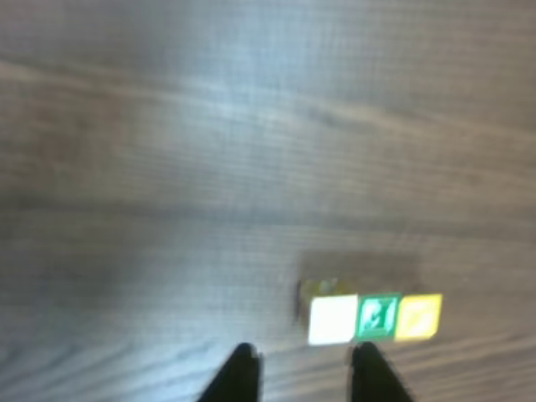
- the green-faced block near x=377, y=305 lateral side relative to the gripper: right
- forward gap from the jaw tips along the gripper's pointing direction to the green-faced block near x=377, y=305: 159 mm
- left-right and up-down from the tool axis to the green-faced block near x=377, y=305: right 50 mm / down 108 mm
